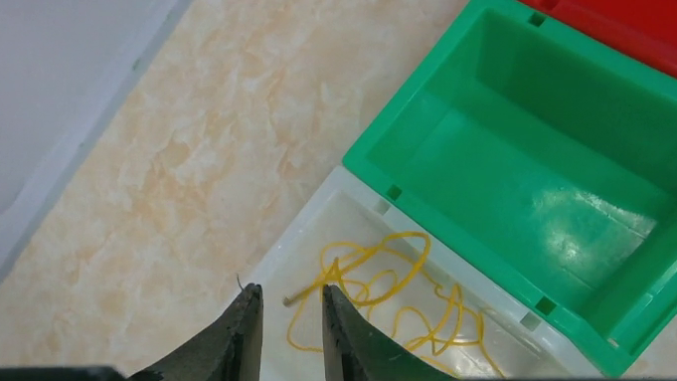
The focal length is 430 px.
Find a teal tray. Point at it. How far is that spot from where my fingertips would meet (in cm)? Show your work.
Where the fingertips would meet: pixel (292, 295), depth ≈ 14.9 cm
Teal tray: pixel (532, 146), depth ≈ 27.8 cm
Forward = object depth - fingertip depth = 27.8 - 14.9 = 12.9 cm
Right of the fingertips ≈ 15.6 cm
Down from the fingertips ≈ -7.9 cm
Straight-line distance = √(forward² + right² + down²) = √(12.9² + 15.6² + (-7.9)²) = 21.7 cm
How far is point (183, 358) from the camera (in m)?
0.084
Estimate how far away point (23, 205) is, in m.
0.419
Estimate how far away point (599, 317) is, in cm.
23.2
